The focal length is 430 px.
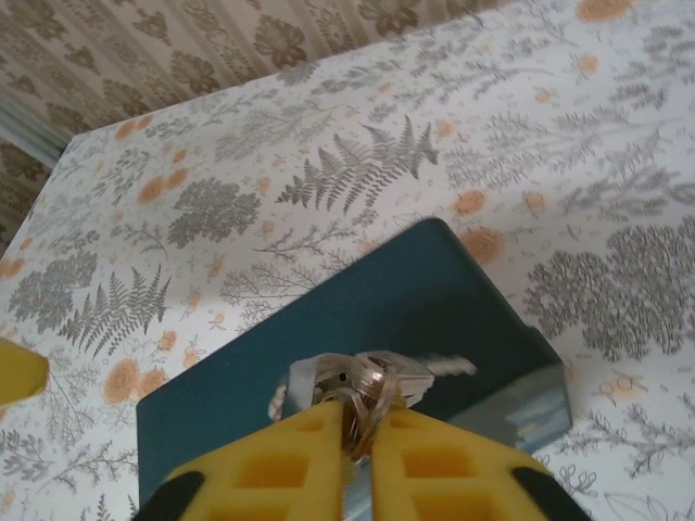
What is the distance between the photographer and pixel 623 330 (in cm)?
23.5

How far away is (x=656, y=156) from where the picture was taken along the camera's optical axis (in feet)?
0.90

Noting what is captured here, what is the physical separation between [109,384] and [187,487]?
394mm

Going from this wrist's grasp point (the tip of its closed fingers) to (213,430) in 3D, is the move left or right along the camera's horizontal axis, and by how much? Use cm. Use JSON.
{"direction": "left", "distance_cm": 5.6}

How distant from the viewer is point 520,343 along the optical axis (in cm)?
13.6

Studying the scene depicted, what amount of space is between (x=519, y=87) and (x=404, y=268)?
26.2cm

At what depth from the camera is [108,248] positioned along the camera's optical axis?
49.8 cm

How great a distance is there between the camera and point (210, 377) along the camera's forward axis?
18.2cm

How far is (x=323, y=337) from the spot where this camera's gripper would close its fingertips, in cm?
7.5

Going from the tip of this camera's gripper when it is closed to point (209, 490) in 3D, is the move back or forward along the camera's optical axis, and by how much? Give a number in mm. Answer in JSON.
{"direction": "back", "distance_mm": 35}

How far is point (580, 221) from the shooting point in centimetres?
27.4

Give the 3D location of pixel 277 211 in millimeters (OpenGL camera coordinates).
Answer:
(-69, 46, -402)

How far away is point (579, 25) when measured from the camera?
35.2 centimetres

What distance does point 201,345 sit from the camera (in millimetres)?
363

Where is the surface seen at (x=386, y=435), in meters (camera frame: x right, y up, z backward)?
(0.006, -0.031, -0.074)

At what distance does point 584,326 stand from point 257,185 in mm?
320

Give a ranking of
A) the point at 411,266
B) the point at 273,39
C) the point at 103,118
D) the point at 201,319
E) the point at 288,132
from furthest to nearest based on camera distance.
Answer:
the point at 103,118
the point at 273,39
the point at 288,132
the point at 201,319
the point at 411,266

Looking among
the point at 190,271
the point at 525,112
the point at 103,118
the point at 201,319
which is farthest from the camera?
the point at 103,118

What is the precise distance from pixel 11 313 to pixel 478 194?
57.0 cm

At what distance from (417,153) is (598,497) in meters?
0.27

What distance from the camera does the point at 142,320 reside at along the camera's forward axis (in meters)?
0.41

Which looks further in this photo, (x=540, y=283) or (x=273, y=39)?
(x=273, y=39)

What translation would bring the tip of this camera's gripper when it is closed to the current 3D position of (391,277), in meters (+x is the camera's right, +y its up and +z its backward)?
(0.015, 0.029, -0.074)

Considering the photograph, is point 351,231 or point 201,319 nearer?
point 351,231

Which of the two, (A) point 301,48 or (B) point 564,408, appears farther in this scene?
(A) point 301,48

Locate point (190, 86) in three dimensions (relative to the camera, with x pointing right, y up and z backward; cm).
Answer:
(-22.5, 24.4, -59.1)

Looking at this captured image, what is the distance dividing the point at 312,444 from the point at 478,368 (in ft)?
0.27
